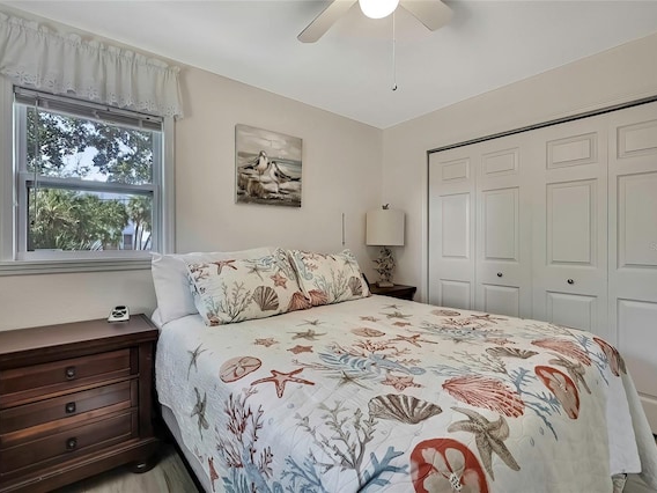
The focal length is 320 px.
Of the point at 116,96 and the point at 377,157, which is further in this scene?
the point at 377,157

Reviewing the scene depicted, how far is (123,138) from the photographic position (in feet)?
6.69

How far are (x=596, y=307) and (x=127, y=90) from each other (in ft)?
11.2

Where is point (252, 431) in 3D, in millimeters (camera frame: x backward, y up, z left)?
(-901, -528, 218)

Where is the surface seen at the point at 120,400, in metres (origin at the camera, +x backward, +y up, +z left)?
(-1.60, -0.79, 1.07)

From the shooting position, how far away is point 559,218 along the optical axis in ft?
7.80

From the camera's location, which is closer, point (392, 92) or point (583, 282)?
point (583, 282)

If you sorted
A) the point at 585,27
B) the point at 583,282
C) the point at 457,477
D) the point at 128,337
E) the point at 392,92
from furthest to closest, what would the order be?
the point at 392,92 > the point at 583,282 > the point at 585,27 > the point at 128,337 > the point at 457,477

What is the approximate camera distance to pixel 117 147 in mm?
2018

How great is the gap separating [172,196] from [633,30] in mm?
3063

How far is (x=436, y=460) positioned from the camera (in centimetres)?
66

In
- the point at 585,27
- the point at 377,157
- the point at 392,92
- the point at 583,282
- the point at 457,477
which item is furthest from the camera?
the point at 377,157

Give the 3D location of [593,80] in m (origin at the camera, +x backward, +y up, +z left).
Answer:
(-2.19, 1.13, -1.80)

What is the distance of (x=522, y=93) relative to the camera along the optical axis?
8.27ft

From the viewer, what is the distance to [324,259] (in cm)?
236

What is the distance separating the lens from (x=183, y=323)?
65.4 inches

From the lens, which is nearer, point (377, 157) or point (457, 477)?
point (457, 477)

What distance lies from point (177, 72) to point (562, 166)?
9.26 feet

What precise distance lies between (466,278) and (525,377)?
6.56ft

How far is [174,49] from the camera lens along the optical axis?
2.06 metres

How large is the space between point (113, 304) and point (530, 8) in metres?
2.93

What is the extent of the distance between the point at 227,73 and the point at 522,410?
2.64 meters

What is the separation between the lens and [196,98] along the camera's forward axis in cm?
227
